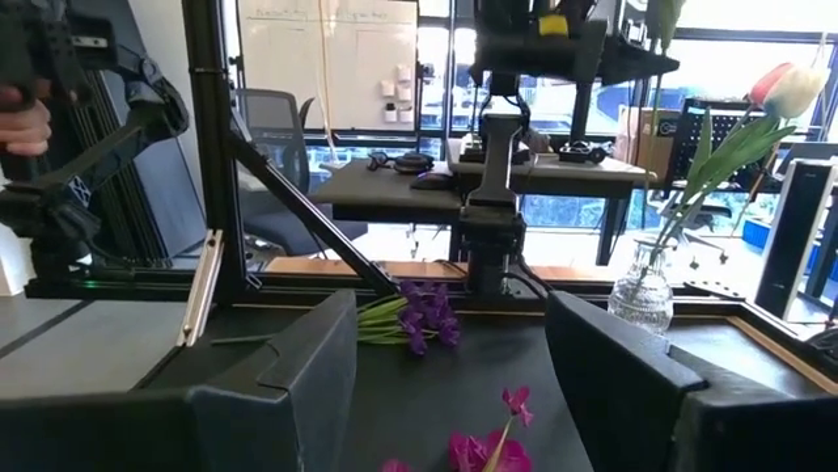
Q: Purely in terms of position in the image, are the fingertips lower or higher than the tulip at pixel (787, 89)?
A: lower
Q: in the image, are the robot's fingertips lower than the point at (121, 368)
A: no
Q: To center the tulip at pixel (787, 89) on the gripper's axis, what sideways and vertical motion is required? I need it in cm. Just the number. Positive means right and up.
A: 31.2, 4.5
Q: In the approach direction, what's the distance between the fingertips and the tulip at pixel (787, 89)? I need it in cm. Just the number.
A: 30.5
